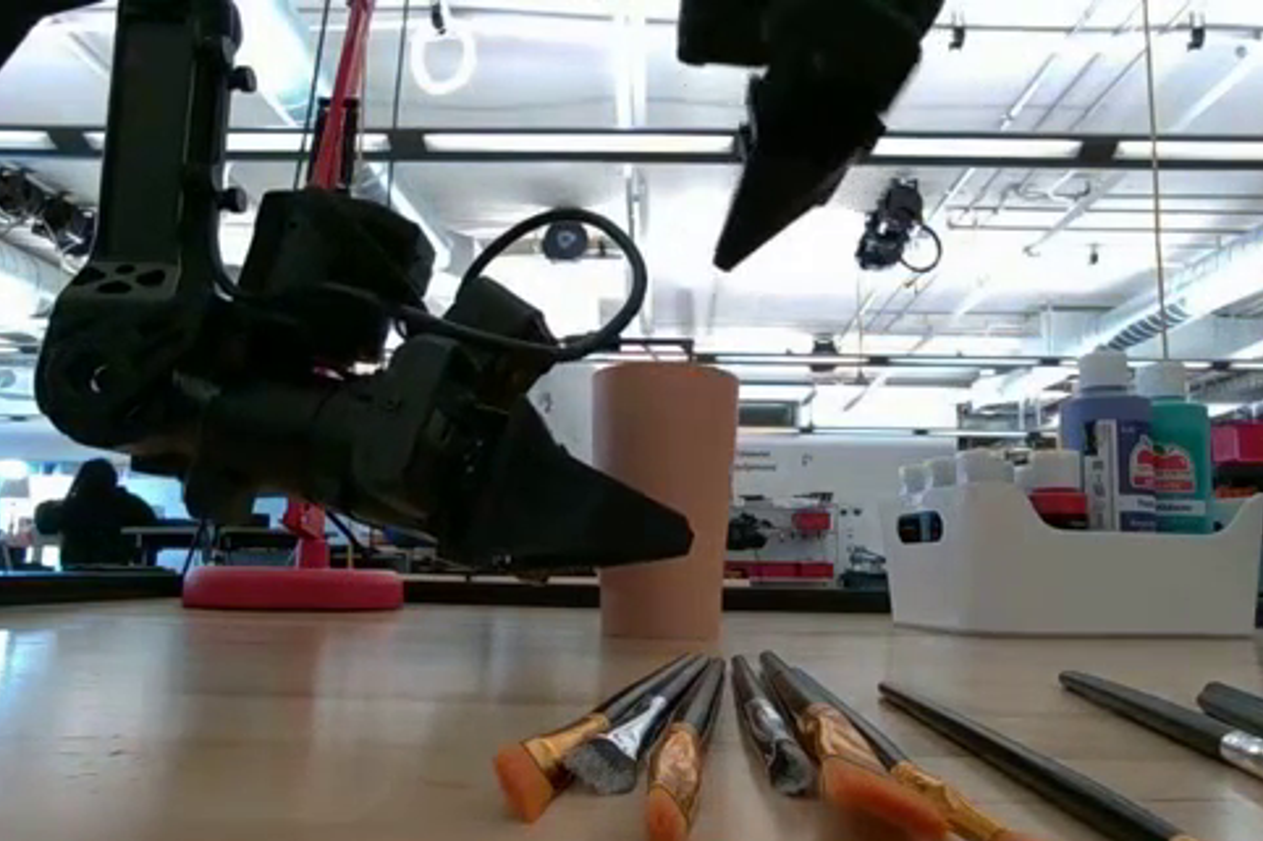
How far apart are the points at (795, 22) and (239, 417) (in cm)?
27.1
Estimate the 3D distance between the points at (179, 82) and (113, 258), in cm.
8.3
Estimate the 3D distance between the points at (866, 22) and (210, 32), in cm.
29.5
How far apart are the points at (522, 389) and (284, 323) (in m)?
0.103
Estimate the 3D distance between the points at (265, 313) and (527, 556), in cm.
15.0
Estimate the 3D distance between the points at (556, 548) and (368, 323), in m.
0.137
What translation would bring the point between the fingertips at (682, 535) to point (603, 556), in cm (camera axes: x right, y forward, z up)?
-3.2, 1.7, -1.0
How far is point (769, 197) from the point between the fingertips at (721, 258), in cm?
3.9
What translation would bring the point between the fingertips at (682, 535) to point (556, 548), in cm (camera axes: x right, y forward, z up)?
-4.8, -1.7, -0.4
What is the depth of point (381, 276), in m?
0.373
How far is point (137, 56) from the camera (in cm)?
37.6
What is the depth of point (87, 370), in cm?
34.3
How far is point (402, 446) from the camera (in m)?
0.265
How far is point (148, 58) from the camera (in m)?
0.376
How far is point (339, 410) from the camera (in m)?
0.348
